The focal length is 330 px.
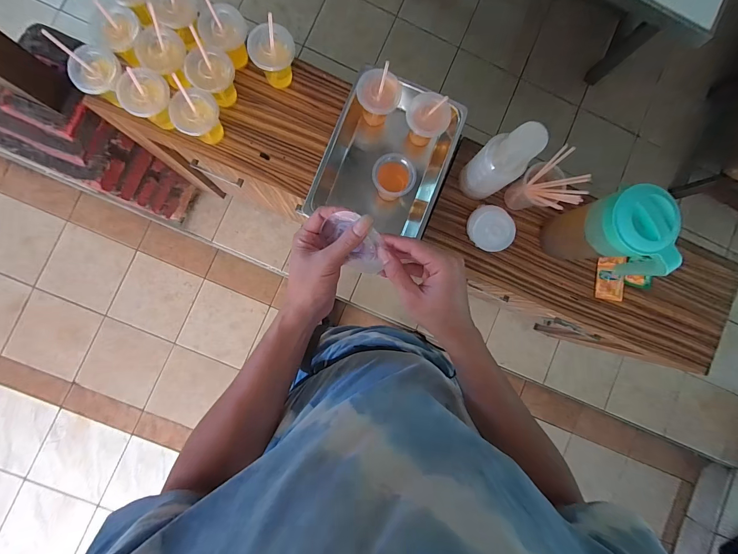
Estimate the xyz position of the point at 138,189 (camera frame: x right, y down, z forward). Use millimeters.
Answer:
(-686, -260, 974)

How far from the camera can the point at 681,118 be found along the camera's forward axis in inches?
54.37

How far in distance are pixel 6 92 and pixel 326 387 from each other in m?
1.030

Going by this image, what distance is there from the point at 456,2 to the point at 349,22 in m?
0.466

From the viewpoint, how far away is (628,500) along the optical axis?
1.474 metres

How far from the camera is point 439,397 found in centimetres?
39.2

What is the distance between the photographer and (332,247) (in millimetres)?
370

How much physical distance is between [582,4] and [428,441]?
1.786 meters

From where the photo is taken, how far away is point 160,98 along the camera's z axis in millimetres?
634

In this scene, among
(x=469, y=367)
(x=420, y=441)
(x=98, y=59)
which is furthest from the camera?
(x=98, y=59)

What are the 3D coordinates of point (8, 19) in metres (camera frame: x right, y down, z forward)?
(-1.354, -0.965, 1.229)

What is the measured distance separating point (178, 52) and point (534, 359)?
5.042 ft

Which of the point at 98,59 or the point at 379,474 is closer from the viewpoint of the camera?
the point at 379,474

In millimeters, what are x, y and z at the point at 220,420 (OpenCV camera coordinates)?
(-165, 159, 363)

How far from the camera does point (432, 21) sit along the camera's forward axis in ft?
4.534

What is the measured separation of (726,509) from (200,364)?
2343mm

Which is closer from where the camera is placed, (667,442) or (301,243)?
(301,243)

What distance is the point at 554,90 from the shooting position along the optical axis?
1.420 m

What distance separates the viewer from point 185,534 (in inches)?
8.73

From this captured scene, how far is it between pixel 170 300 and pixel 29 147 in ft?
2.252

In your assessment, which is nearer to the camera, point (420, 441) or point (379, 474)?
point (379, 474)

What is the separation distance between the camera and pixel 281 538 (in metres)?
0.194

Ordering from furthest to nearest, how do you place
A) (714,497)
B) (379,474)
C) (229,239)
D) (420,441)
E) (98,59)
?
(714,497) → (229,239) → (98,59) → (420,441) → (379,474)
